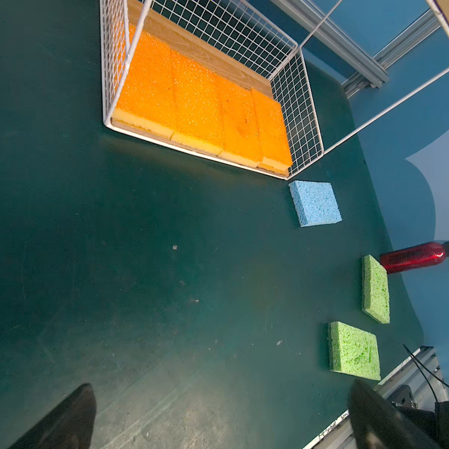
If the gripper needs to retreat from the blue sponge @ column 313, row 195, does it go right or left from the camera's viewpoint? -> left
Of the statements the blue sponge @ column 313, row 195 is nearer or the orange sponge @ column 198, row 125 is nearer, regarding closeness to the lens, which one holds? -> the orange sponge is nearer
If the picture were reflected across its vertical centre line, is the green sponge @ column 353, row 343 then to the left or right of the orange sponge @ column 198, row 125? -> left
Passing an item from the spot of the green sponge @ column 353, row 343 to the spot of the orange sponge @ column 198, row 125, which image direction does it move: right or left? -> left
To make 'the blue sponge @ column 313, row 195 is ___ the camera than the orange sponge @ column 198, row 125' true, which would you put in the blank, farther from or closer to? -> farther from
